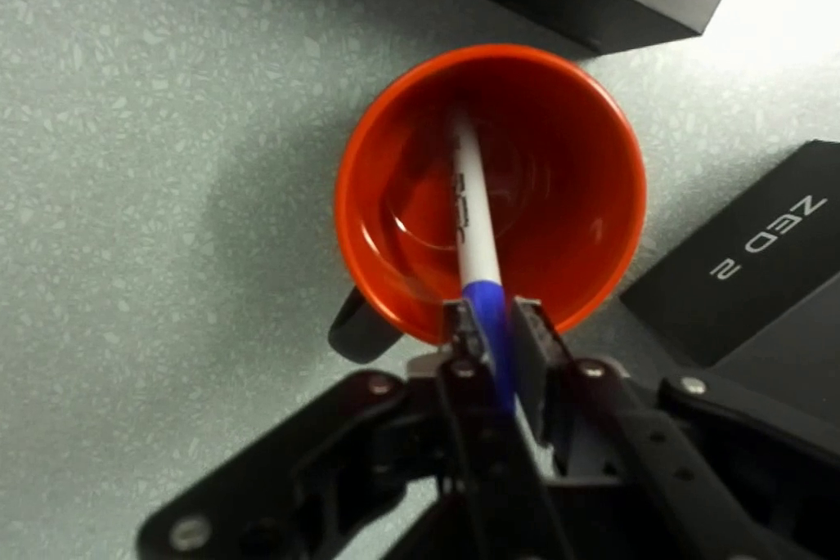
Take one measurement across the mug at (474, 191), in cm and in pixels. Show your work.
Actual span ~ 8.4 cm
Edges: (335, 205), (645, 176)
Span in the image = sqrt((645 - 335)**2 + (205 - 176)**2) = 311 px
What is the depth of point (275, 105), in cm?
24.9
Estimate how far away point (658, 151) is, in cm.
24.8
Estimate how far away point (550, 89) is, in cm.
16.8
